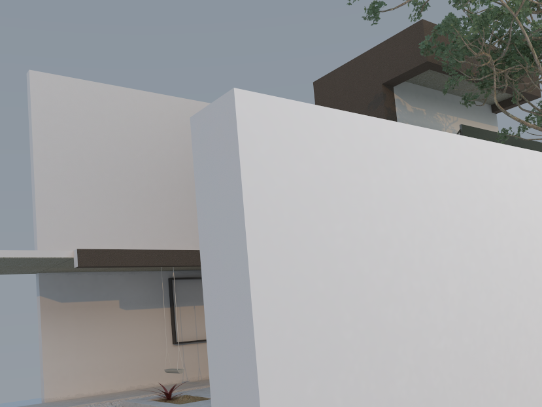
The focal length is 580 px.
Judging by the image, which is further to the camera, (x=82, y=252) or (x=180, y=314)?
(x=180, y=314)

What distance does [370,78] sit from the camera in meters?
10.9

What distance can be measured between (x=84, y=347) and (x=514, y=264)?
7.66 meters

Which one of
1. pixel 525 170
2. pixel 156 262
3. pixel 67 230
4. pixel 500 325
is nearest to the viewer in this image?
pixel 500 325

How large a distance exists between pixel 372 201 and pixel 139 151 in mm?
8364

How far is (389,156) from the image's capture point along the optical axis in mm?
3932

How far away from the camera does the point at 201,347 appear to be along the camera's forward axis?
11.2 metres

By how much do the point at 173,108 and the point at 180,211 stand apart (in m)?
2.15

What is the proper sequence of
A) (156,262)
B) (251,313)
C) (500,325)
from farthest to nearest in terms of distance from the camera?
1. (156,262)
2. (500,325)
3. (251,313)

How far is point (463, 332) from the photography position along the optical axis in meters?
4.04

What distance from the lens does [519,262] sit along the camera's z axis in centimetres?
466

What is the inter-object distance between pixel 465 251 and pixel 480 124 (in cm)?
891

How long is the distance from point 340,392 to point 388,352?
48cm

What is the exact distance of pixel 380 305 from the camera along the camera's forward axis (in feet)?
11.8

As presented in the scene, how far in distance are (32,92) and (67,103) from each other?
2.06ft

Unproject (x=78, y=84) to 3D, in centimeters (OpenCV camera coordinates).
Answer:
(-357, -219, 1093)

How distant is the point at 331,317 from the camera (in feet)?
10.9

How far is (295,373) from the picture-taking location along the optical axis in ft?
10.1

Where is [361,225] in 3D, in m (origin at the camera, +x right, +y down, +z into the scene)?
(0.57, 0.14, 3.63)

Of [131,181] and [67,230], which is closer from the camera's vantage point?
[67,230]

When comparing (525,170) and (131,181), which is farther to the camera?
(131,181)

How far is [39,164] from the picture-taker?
399 inches

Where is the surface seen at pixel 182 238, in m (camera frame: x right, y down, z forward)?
(-1.77, 0.70, 11.54)
